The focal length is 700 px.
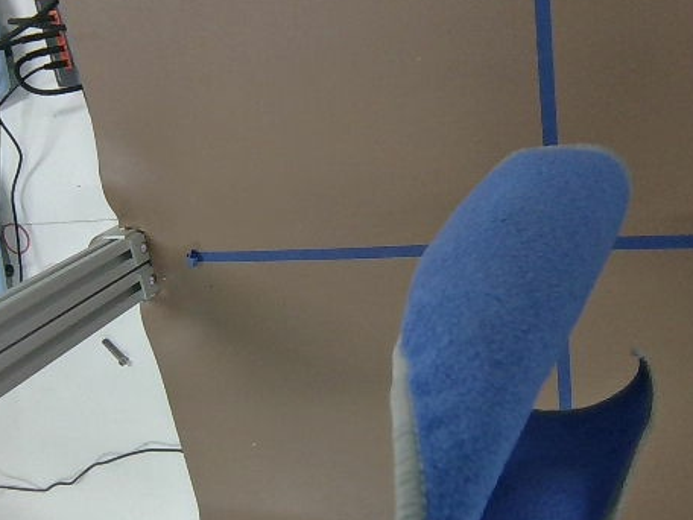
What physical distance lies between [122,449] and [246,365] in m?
0.38

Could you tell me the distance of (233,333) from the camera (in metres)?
0.67

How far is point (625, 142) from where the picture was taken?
488mm

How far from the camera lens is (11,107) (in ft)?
2.60

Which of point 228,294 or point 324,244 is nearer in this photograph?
point 324,244

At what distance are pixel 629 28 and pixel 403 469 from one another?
377mm

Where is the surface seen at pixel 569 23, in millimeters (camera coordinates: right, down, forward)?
(148, -157, 473)

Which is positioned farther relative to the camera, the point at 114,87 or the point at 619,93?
the point at 114,87

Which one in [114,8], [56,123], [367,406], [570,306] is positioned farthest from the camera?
[56,123]

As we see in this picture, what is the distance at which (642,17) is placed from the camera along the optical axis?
0.46 meters

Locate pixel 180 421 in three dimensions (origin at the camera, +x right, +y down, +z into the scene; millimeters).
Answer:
(-177, 172, 741)

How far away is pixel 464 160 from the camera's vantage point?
0.53m

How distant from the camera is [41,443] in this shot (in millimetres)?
1014

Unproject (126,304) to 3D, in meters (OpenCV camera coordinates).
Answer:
(-0.201, 0.041, 0.638)

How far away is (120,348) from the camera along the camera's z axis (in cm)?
88.2

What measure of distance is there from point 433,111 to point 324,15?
0.11 metres

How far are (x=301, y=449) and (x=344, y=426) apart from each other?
2.34 inches

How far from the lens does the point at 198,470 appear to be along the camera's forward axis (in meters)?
0.76

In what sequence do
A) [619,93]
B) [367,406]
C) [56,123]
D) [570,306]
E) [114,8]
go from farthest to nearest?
[56,123] > [367,406] > [114,8] > [619,93] > [570,306]

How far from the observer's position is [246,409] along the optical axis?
702mm

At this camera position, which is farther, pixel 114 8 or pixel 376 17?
pixel 114 8

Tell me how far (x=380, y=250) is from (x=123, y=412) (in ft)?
1.70

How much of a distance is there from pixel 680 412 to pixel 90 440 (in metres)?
0.76
